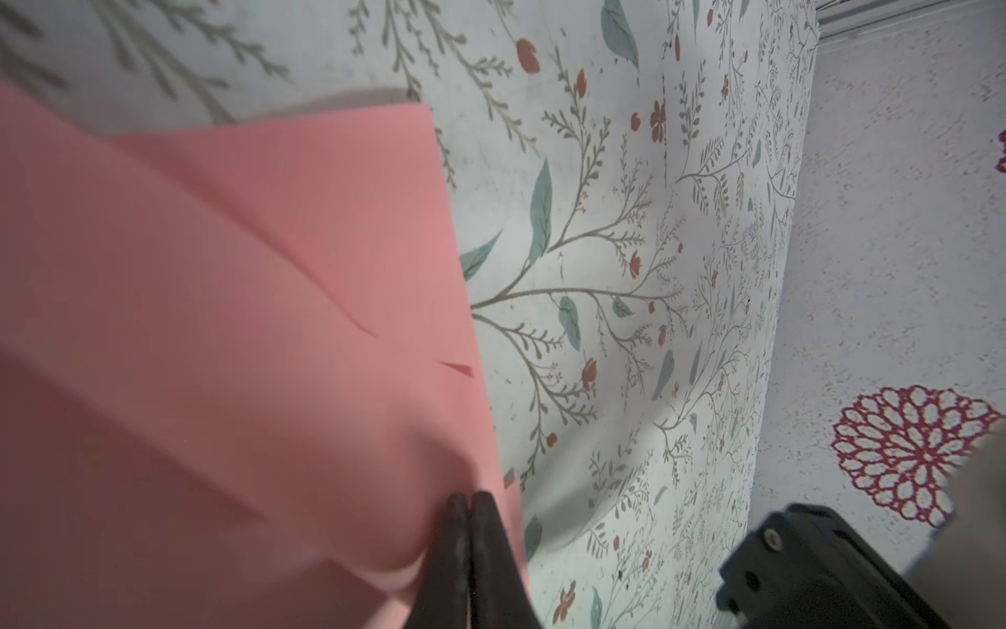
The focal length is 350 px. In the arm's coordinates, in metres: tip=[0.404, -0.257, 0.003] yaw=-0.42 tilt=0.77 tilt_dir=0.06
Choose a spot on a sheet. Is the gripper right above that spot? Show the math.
Sheet: pixel (620, 119)
Spot straight below the gripper: (457, 503)
Offset right in the image ~ 0.080 m
Offset up in the image ~ 0.113 m
Image right, in the arm's axes = (cos(yaw), sin(yaw)) = (cos(-0.42), sin(-0.42)) = (0.913, -0.408)
Image up, in the arm's axes = (-sin(yaw), cos(yaw)) = (0.408, 0.913)
Move = offset right * image right + offset up * image up = 0.080 * (0.913, -0.408) + 0.113 * (0.408, 0.913) = (0.119, 0.071) m
Goal = tip + move = (0.404, -0.257) + (0.119, 0.071) = (0.523, -0.186) m
Distance to move = sqrt(0.119**2 + 0.071**2) = 0.139 m
Lined up (within 0.02 m)? 0.139 >= 0.02, so no
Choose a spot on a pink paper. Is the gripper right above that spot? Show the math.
Pink paper: pixel (309, 448)
Spot straight below the gripper: (457, 503)
Offset right in the image ~ -0.039 m
Offset up in the image ~ 0.030 m
Image right, in the arm's axes = (cos(yaw), sin(yaw)) = (cos(-0.42), sin(-0.42)) = (0.913, -0.408)
Image up, in the arm's axes = (-sin(yaw), cos(yaw)) = (0.408, 0.913)
Move = offset right * image right + offset up * image up = -0.039 * (0.913, -0.408) + 0.030 * (0.408, 0.913) = (-0.023, 0.043) m
Goal = tip + move = (0.404, -0.257) + (-0.023, 0.043) = (0.381, -0.214) m
Distance to move = sqrt((-0.023)**2 + 0.043**2) = 0.049 m
Lined up (within 0.02 m)? 0.049 >= 0.02, so no
